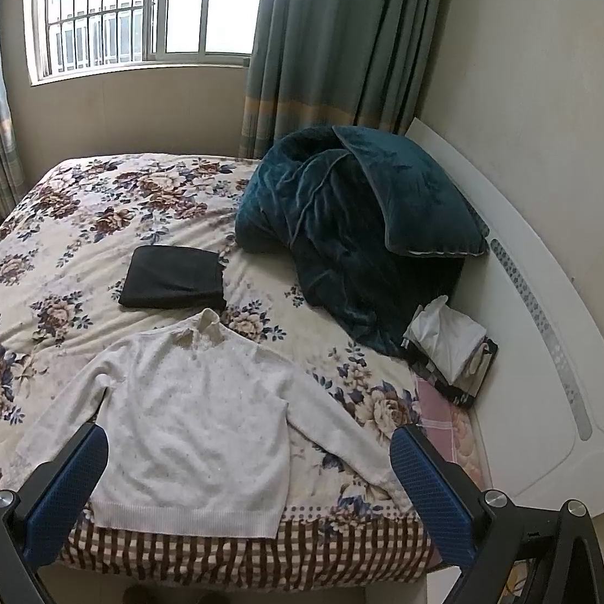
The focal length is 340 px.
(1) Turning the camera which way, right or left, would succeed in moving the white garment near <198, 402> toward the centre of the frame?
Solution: left
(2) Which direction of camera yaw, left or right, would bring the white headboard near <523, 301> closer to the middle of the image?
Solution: right
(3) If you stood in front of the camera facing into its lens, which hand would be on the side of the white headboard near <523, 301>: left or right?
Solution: left
